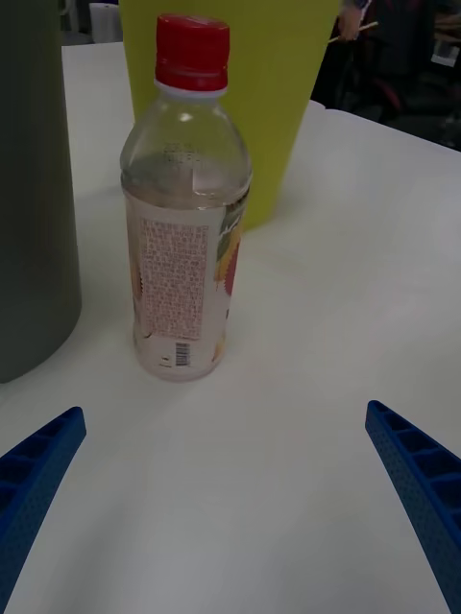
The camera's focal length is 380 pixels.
1. In the real world, how wide is the plastic bottle?
0.061 m
2. How far does the plastic bottle extend at its longest?
0.207 m
3. Quick one: depth of the plastic bottle?
0.177 m
